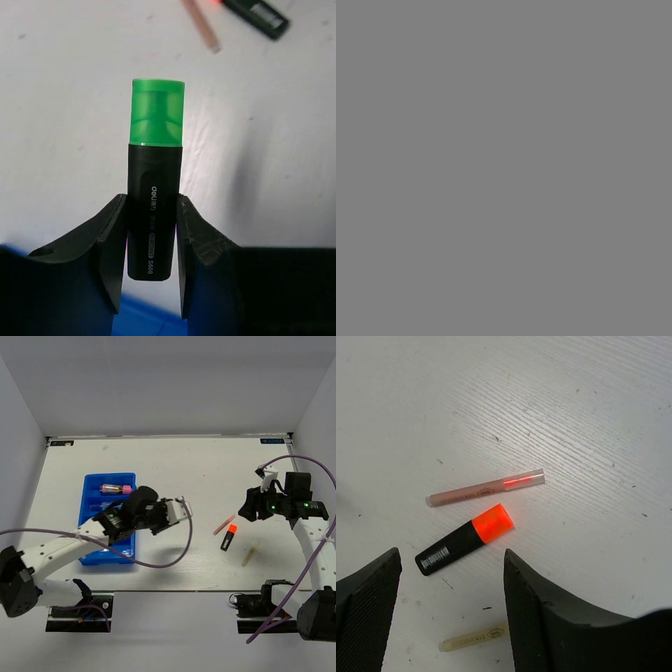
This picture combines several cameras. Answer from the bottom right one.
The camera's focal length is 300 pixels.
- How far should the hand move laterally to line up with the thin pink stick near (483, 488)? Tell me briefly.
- Close to 24 mm to the right.
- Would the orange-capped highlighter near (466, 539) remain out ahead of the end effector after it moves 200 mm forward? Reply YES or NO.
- NO
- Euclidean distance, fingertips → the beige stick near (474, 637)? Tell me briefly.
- Around 185 mm, I'd say.
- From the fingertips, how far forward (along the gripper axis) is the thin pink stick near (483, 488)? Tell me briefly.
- Estimated 128 mm.
